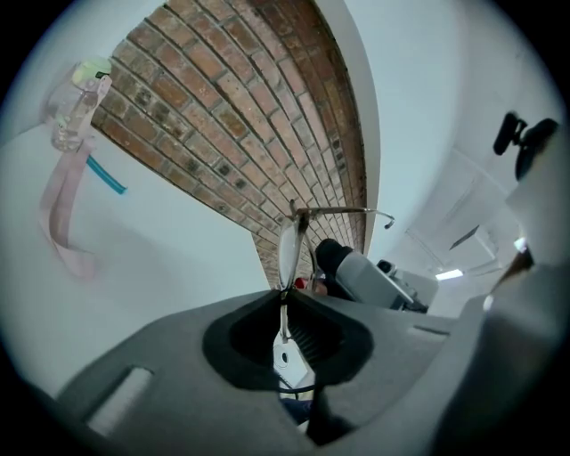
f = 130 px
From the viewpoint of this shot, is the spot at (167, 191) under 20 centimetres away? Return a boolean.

False

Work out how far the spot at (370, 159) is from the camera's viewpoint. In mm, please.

576 millimetres

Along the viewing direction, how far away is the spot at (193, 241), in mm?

320 millimetres

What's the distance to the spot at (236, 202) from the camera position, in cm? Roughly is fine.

51 centimetres

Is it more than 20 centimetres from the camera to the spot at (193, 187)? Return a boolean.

True

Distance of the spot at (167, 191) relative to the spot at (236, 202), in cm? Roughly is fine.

25 centimetres

